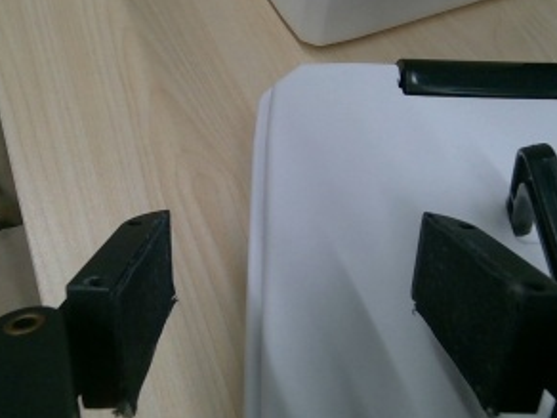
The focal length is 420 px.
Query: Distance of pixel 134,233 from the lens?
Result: I'd estimate 88 millimeters.
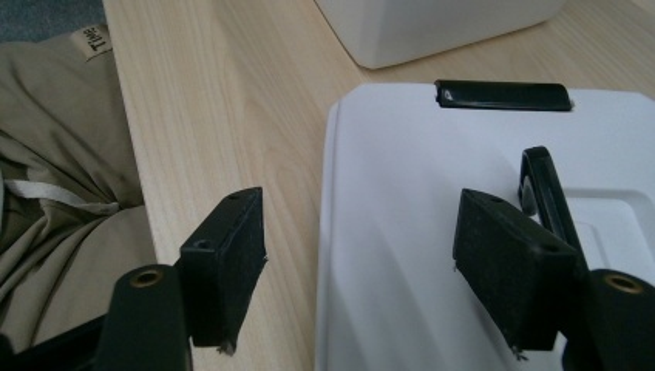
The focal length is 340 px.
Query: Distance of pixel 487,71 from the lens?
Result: I'd estimate 220 millimeters.
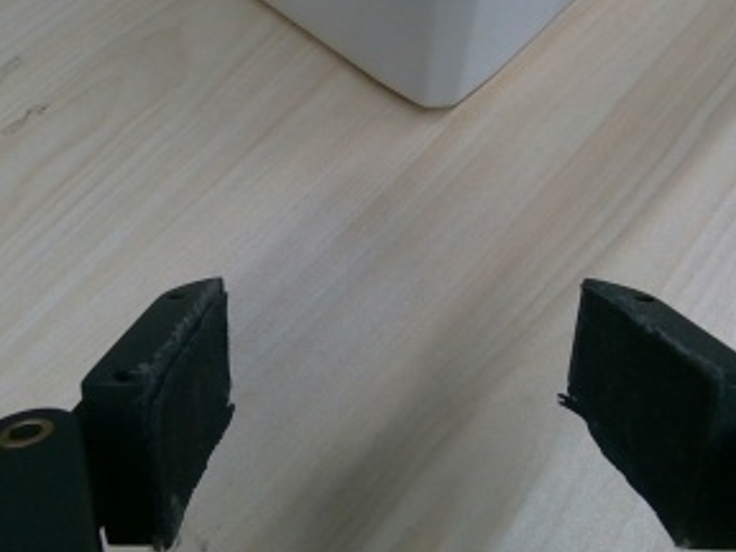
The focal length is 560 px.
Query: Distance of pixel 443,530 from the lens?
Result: I'd estimate 146 millimeters.
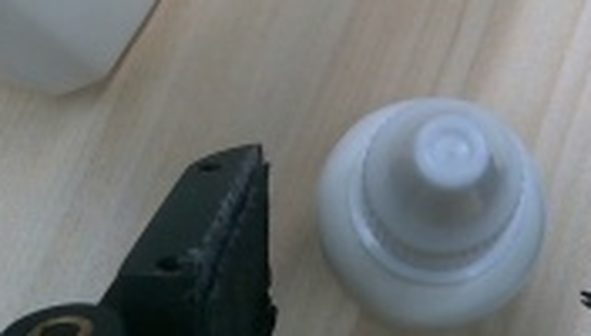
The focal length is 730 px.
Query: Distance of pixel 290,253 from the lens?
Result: I'd estimate 147 millimeters.
